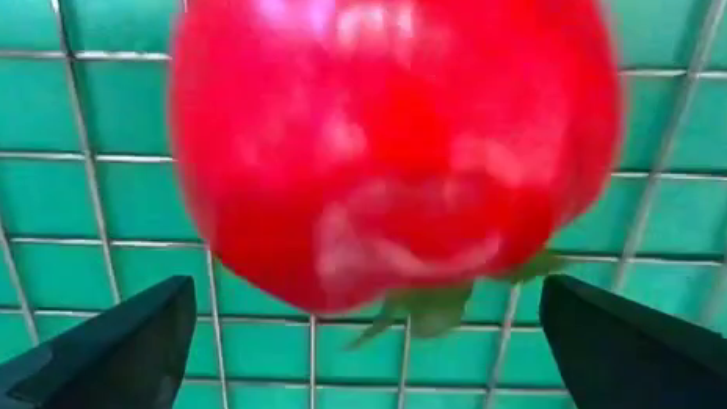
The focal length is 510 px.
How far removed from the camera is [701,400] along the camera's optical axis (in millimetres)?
69

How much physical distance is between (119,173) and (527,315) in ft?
0.432

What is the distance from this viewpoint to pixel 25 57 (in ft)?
0.408

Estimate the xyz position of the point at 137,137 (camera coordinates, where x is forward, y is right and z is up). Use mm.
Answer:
(136, -62, 18)

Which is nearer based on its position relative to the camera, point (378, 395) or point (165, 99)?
point (165, 99)

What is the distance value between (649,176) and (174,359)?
0.419 feet

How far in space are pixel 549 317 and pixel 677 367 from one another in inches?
1.35

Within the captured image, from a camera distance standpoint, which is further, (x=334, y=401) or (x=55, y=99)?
(x=334, y=401)

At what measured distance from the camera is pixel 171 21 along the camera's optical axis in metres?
0.122

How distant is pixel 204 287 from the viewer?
0.160 m

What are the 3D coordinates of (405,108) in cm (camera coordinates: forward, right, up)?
(7.8, 0.6, 1.4)

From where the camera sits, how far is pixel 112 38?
12.3cm

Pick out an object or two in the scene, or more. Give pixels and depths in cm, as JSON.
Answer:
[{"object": "red fruit", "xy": [394, 116], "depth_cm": 7.8}]

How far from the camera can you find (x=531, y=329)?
6.65 inches

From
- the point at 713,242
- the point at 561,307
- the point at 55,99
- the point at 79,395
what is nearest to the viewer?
the point at 79,395

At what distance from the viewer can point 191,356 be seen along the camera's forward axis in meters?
0.173

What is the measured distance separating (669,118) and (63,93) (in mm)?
157

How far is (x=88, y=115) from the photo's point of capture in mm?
132
